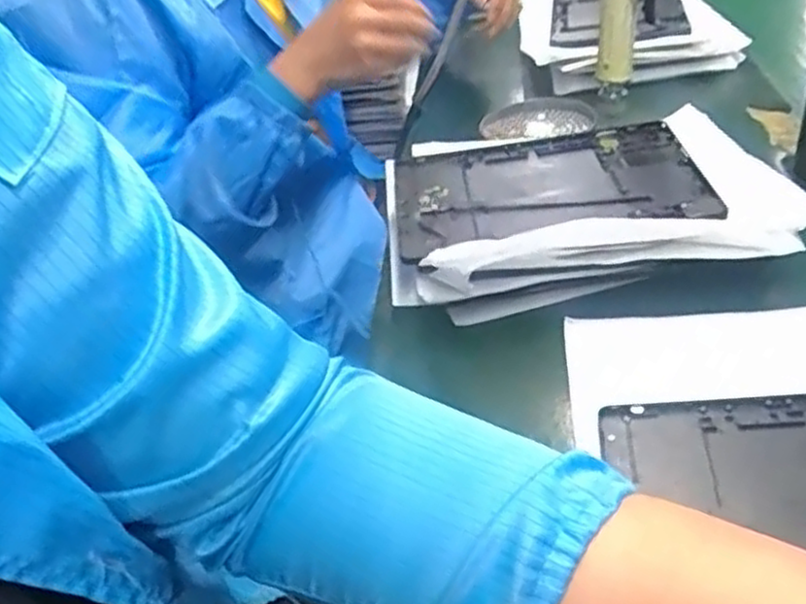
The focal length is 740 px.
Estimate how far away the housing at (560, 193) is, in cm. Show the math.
Endpoints: (394, 215), (697, 166)
True span ~ 23.7 cm
Span in pixels = sqrt((697 - 394)**2 + (215 - 166)**2) = 307 px
Depth = focal length * true span / span in pixels = 740 * 23.7 / 307 = 57.1 cm
